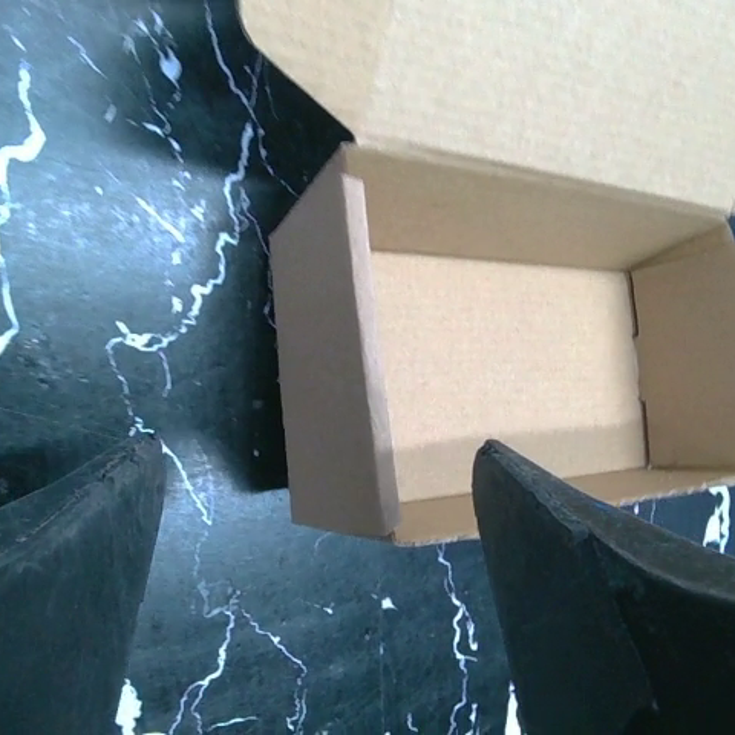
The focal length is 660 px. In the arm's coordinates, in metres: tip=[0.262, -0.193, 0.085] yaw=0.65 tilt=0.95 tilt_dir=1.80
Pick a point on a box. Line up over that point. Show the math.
Box: pixel (512, 261)
Going straight down, the gripper lands at: (210, 421)
Error right in the image: about 0.121 m
Error up in the image: about 0.057 m
Image right, in the arm's axes = (cos(yaw), sin(yaw)) = (cos(0.65), sin(0.65)) = (0.796, 0.605)
Image up, in the arm's axes = (-sin(yaw), cos(yaw)) = (-0.605, 0.796)
Move = error right * image right + error up * image up = 0.121 * (0.796, 0.605) + 0.057 * (-0.605, 0.796) = (0.062, 0.119) m
New position = tip + move = (0.262, -0.193) + (0.062, 0.119) = (0.324, -0.074) m
Distance to move = sqrt(0.062^2 + 0.119^2) = 0.134 m
Lined up before moving (within 0.02 m)? 0.134 >= 0.02, so no
